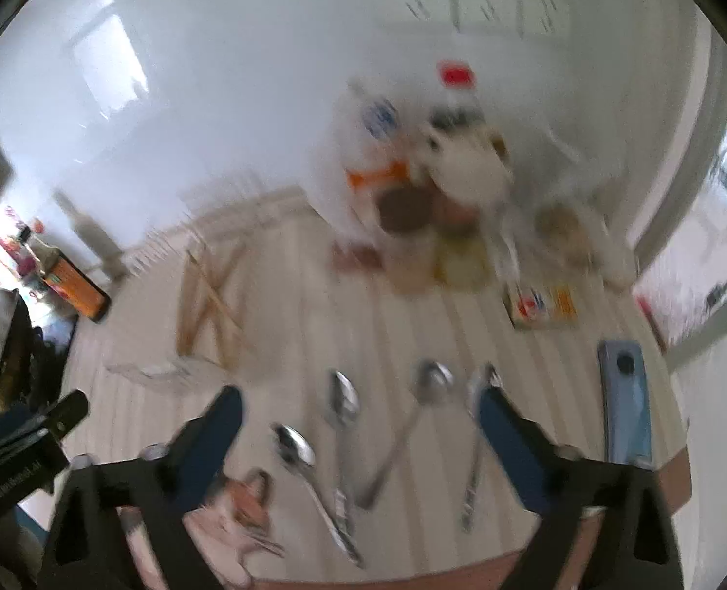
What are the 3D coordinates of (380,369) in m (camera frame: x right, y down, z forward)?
(0.016, 0.072, 0.285)

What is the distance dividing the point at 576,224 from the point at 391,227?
9.17 inches

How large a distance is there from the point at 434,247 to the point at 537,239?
5.61 inches

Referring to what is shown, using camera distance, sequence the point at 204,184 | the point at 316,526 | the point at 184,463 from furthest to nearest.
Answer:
1. the point at 204,184
2. the point at 316,526
3. the point at 184,463

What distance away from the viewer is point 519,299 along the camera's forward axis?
11.58 inches

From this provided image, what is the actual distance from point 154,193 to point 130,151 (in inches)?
3.31

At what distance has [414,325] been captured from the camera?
30.6 cm

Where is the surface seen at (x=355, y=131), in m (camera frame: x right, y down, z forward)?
(-0.009, -0.174, 0.283)

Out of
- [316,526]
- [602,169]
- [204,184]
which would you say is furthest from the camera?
[204,184]

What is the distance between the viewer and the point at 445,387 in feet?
0.864

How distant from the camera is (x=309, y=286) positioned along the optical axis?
0.356m

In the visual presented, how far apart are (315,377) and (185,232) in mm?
337

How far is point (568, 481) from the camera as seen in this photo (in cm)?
5.2

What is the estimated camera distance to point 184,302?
14.89 inches

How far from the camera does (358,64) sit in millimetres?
274

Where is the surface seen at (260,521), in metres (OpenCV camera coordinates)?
(-0.098, 0.211, 0.209)

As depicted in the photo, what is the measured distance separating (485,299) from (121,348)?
0.527 m

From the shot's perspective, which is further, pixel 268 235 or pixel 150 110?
pixel 268 235

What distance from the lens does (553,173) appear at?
0.274 meters

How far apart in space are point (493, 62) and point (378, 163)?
0.712 ft

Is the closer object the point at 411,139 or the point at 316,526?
the point at 316,526

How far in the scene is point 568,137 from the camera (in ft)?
1.180

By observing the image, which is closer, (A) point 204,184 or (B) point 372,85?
(B) point 372,85
